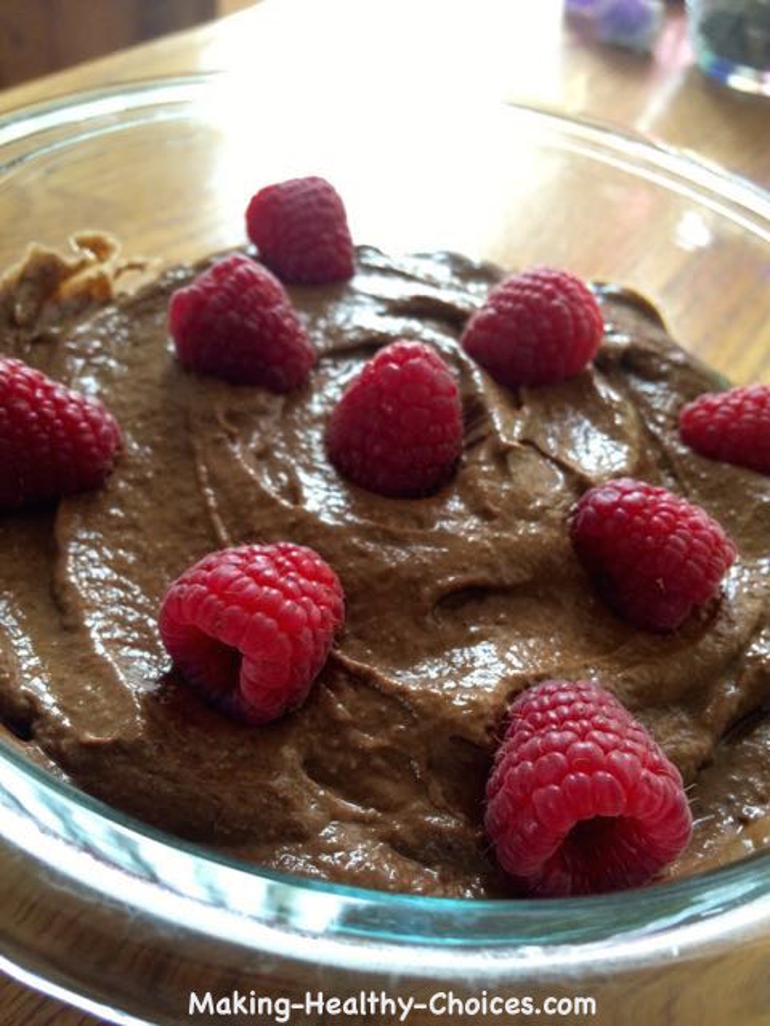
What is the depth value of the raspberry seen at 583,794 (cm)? In camera coordinates, the raspberry seen at 583,794 has a depth of 16.7 centimetres.
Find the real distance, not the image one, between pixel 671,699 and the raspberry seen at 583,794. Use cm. distance from pixel 671,699 to the raspberry seen at 583,794 is roughly 3.6 centimetres
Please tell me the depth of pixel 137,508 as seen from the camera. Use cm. Along the camera's viewing axis, pixel 137,508 is 20.8 centimetres out.
